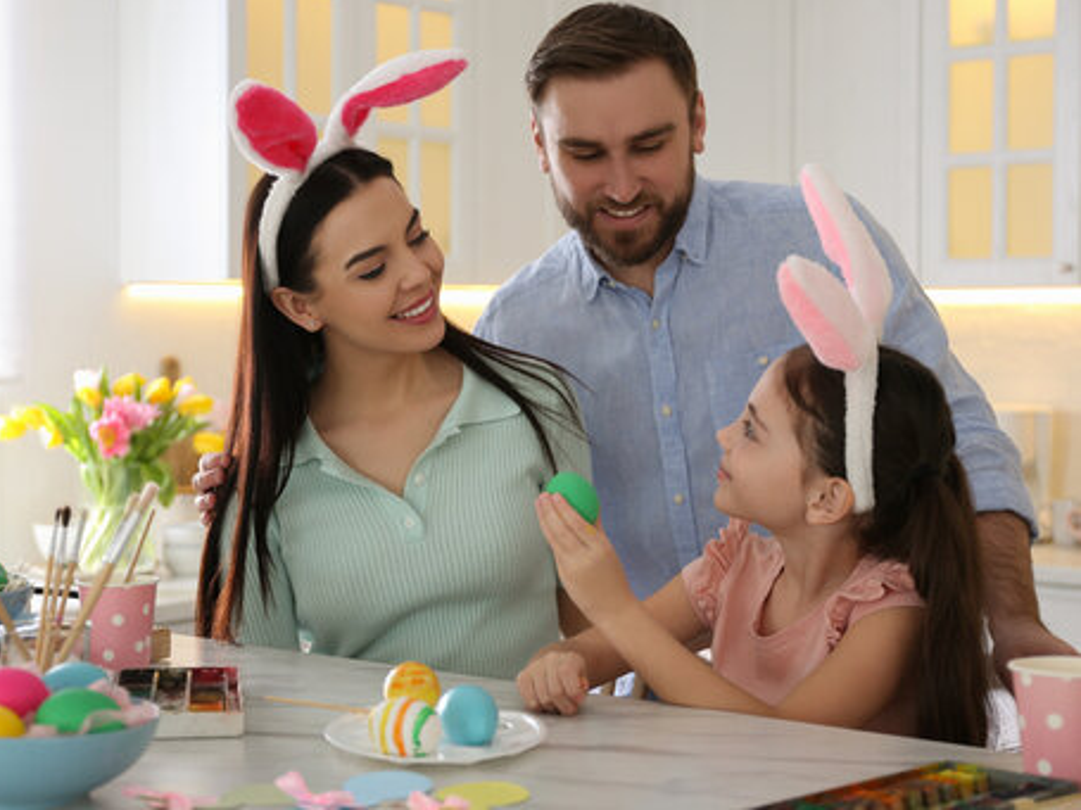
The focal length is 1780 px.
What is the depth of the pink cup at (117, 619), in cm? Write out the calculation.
Opposite edges: (116, 579), (116, 672)
Actual span ≈ 9.6 cm
Span in pixels = 672 − 579 = 93 px
Distance from the camera = focal length × actual span / span in pixels = 1780 × 9.6 / 93 = 183.7 cm
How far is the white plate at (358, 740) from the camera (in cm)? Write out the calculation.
Opposite edges: (325, 742), (547, 736)
Actual span ≈ 19.3 cm
Span in pixels = √((547 − 325)² + (742 − 736)²) = 222 px
Distance from the camera = focal length × actual span / span in pixels = 1780 × 19.3 / 222 = 154.7 cm
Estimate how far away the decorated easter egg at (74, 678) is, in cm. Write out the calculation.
Opposite edges: (43, 679), (107, 671)
Actual span ≈ 5.1 cm
Span in pixels = √((107 − 43)² + (679 − 671)²) = 64 px
Distance from the camera = focal length × actual span / span in pixels = 1780 × 5.1 / 64 = 141.8 cm
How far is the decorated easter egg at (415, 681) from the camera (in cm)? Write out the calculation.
Opposite edges: (382, 686), (440, 685)
Actual span ≈ 5.5 cm
Span in pixels = √((440 − 382)² + (686 − 685)²) = 58 px
Distance from the camera = focal length × actual span / span in pixels = 1780 × 5.5 / 58 = 168.8 cm
